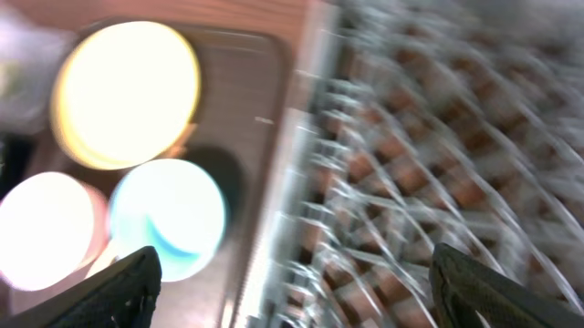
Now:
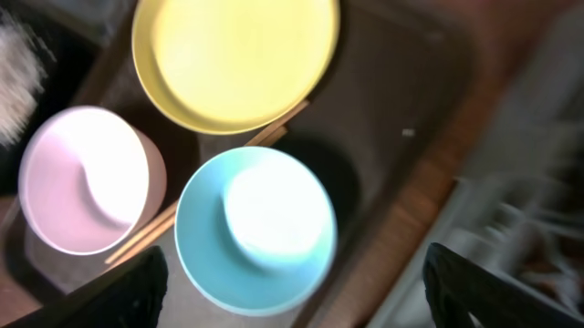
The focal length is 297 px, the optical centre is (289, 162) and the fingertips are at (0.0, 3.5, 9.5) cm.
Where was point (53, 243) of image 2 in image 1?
[19, 287]
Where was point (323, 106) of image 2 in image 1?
[207, 123]
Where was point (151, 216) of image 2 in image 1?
[99, 249]
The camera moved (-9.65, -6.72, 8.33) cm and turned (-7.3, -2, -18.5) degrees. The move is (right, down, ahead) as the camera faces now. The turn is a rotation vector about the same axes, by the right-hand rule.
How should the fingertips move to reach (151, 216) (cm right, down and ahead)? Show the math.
Match in image 1: (99, 249)
Lens distortion: small
Without the rotation = (99, 249) rotated by (7.3, 2, 18.5) degrees = (105, 148)
Parallax in y = 148 - 216 = -68 px
Pixels from centre = 148 - 162 = -14 px
Depth = (focal length * move down - pixels from centre * move ahead) / parallax = (297 * (-6.72) - (-14) * 8.33) / (-68) = (-1995.84 - (-116.62)) / (-68) = -1879.22 / (-68) = 27.6 cm
Right of the camera = (x - centre x) * depth / focal length = (151 - 289) * 27.6 / 297 = -12.8 cm
Down from the camera = (y - centre y) * depth / focal length = (216 - 162) * 27.6 / 297 = 5.0 cm
From the fingertips = (right, down, depth) - fingertips = (-12.8, 5.0, 27.6) - (0.0, 3.5, 9.5) = (-12.8, 1.5, 18.1) cm
Between the fingers? no
